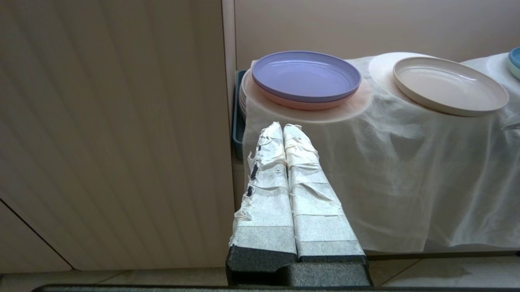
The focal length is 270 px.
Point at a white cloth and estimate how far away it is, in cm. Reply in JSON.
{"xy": [421, 164], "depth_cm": 44.7}
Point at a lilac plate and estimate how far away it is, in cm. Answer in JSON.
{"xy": [304, 76], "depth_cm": 50.2}
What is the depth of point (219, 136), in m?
0.37
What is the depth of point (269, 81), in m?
0.48
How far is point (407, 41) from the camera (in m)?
0.67
